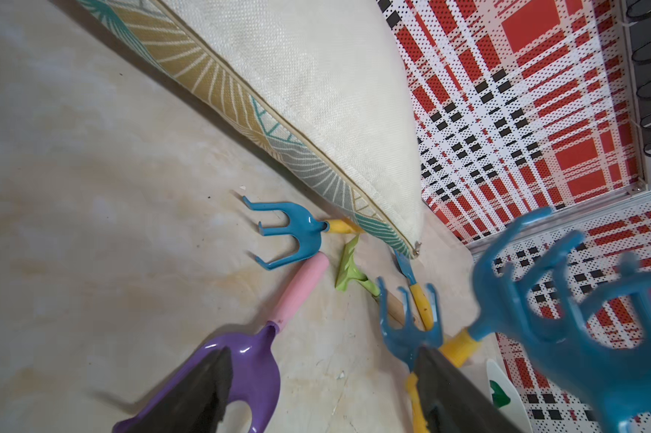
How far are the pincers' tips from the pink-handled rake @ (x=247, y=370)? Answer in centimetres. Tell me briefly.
The pink-handled rake @ (x=247, y=370) is 13.1 centimeters away.

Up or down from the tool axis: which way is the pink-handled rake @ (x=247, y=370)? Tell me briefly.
The gripper should go down.

